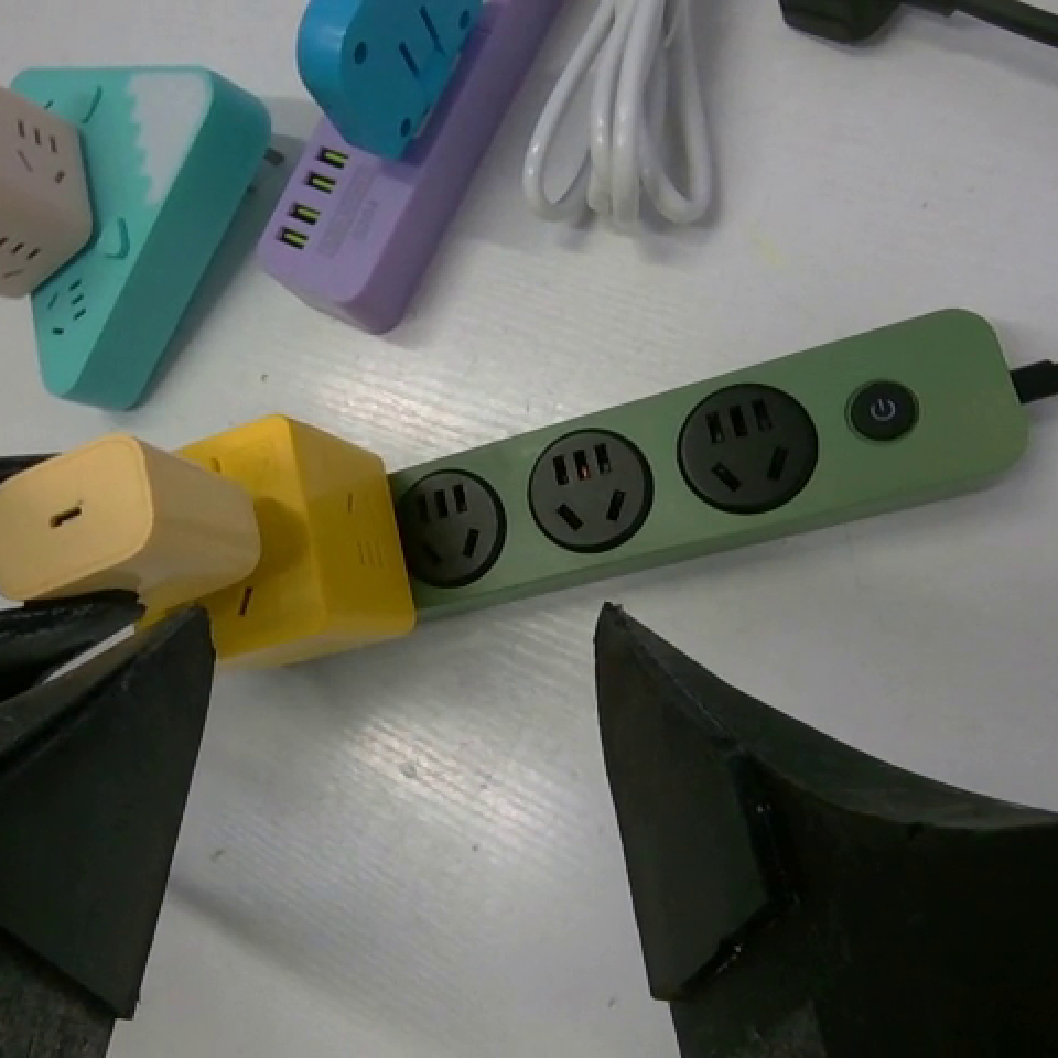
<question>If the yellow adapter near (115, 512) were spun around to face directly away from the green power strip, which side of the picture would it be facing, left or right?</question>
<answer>left</answer>
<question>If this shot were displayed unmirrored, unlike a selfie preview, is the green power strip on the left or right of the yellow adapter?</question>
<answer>right</answer>
